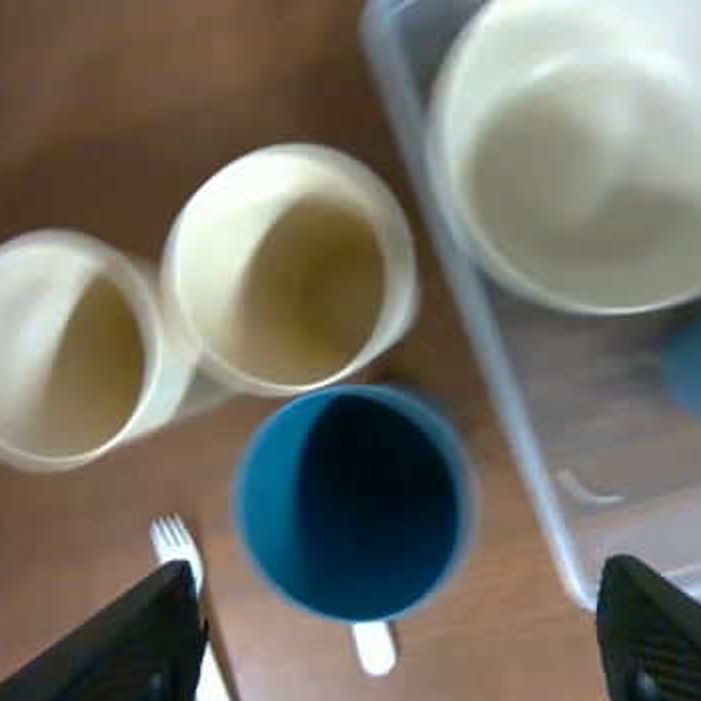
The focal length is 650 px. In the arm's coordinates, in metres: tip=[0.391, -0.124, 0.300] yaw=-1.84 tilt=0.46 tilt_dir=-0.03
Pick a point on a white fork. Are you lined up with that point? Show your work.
White fork: at (171, 537)
Spot straight below the gripper: (462, 409)
Gap right in the image ~ -0.189 m
Gap up in the image ~ -0.089 m
Image right, in the arm's axes = (cos(yaw), sin(yaw)) = (cos(-1.84), sin(-1.84)) = (-0.266, -0.964)
Image up, in the arm's axes = (-sin(yaw), cos(yaw)) = (0.964, -0.266)
Move = gap right * image right + gap up * image up = -0.189 * (-0.266, -0.964) + (-0.089) * (0.964, -0.266) = (-0.036, 0.206) m
New position = tip + move = (0.391, -0.124) + (-0.036, 0.206) = (0.355, 0.082) m
Length of the move = sqrt((-0.036)**2 + 0.206**2) = 0.209 m
Lined up (within 0.02 m)? 0.209 >= 0.02, so no
